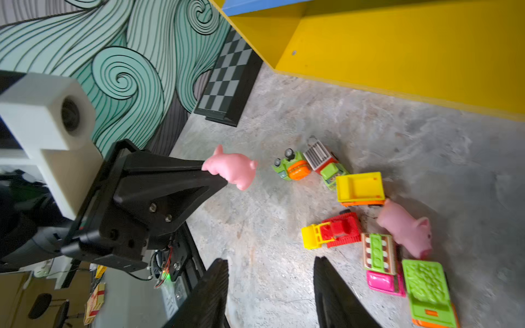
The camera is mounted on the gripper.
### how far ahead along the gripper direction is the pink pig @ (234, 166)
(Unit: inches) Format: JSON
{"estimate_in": 2.9}

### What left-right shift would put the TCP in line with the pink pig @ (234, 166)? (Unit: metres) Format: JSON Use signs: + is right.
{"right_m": -0.028}

